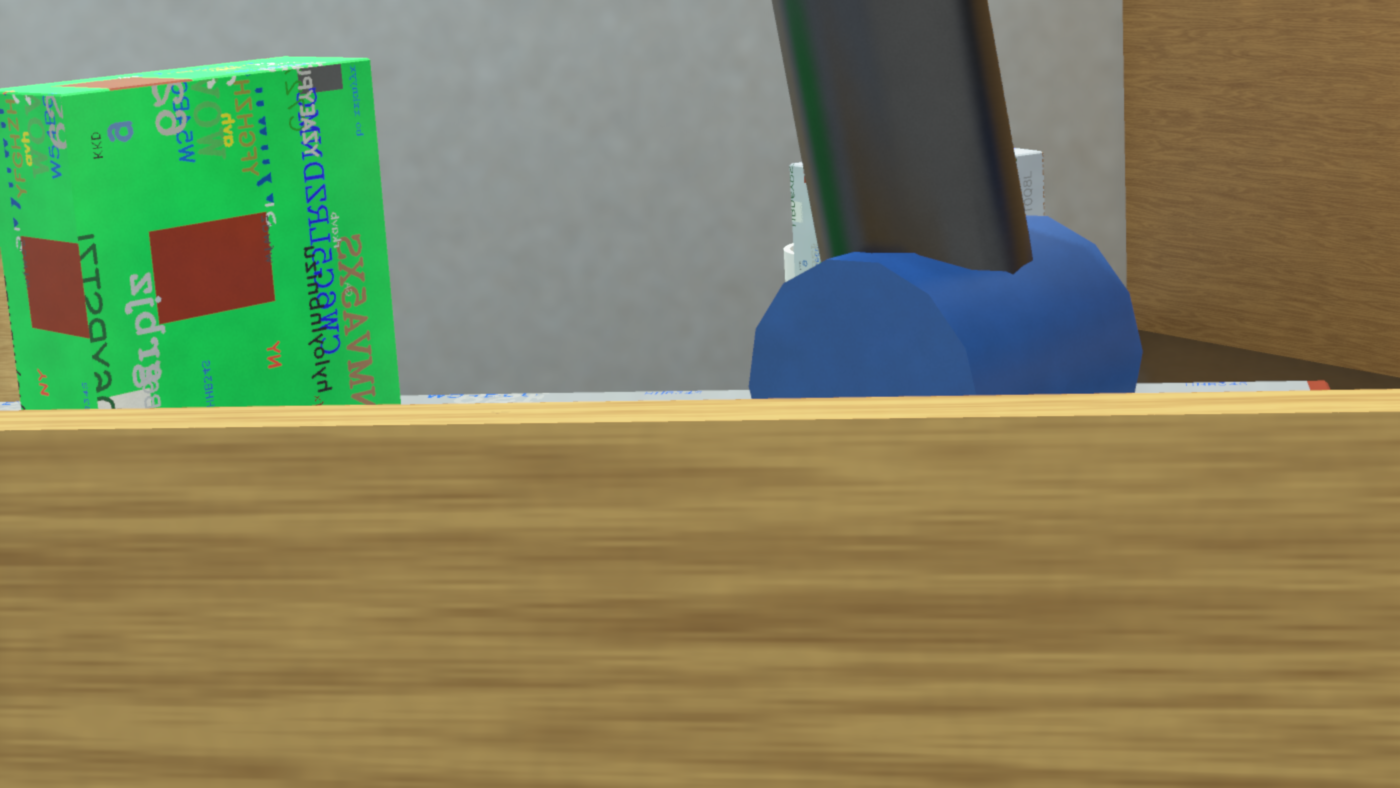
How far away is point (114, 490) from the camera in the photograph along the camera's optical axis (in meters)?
0.512

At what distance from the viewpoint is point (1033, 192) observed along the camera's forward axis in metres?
1.051

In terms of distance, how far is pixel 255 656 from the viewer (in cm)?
51.6

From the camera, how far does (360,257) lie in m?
0.955

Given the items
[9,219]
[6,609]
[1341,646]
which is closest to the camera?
[1341,646]

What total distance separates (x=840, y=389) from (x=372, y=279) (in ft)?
0.799

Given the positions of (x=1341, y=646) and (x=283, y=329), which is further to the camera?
(x=283, y=329)

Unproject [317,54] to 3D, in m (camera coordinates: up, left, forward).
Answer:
(0.615, 0.693, 4.028)

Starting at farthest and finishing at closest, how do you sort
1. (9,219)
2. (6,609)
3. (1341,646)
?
(9,219), (6,609), (1341,646)

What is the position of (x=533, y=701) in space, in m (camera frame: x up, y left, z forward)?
(-0.070, 0.038, 0.506)

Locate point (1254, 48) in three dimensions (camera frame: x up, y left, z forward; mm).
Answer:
(743, -1192, 4780)

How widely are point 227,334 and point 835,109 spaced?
273mm

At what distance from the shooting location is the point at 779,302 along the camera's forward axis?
83.2cm

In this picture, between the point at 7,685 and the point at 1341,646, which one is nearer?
the point at 1341,646

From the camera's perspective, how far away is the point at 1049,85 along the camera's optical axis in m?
5.005

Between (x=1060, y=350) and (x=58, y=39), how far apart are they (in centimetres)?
323.8

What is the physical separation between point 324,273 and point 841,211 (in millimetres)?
242

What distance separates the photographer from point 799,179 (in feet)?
3.456

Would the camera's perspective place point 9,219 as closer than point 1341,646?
No

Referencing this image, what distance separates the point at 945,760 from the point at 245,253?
506 mm

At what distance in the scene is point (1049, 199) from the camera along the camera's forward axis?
5.058 metres

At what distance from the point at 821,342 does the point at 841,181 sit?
0.197ft

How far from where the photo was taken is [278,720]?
1.701ft
